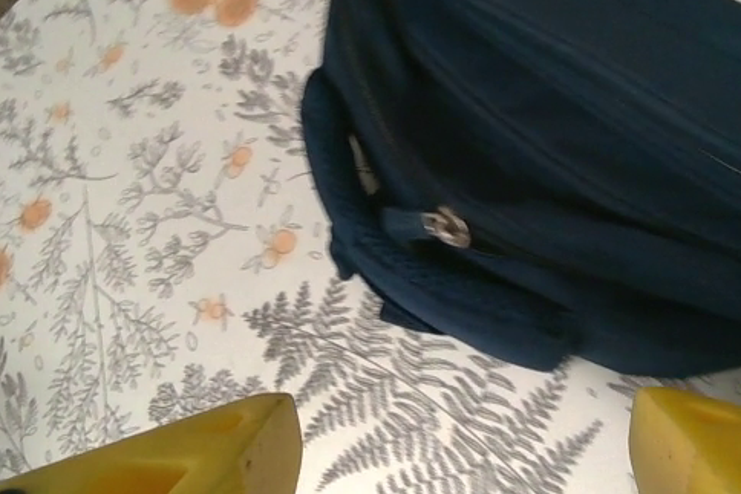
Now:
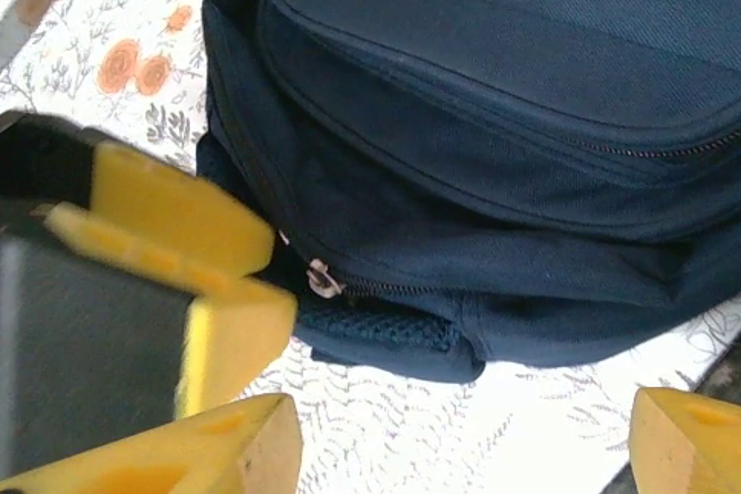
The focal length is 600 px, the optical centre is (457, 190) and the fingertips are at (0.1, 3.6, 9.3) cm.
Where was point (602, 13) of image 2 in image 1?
out of view
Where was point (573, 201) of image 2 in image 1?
[710, 221]
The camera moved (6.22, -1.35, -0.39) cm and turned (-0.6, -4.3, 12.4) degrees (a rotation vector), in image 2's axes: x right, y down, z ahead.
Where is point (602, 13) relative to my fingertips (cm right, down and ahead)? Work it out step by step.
Same point in image 1: out of view, so can't triangulate
Estimated depth ≈ 18.8 cm
Right of the camera = (x - centre x) · depth / focal length = (602 - 457) · 18.8 / 600 = 4.5 cm
Down from the camera = (y - centre y) · depth / focal length = (13 - 190) · 18.8 / 600 = -5.5 cm
Offset = (right, down, depth) - fingertips = (4.5, -5.5, 18.8) - (0.1, 3.6, 9.3) = (4.4, -9.1, 9.5) cm
Between the fingers? no
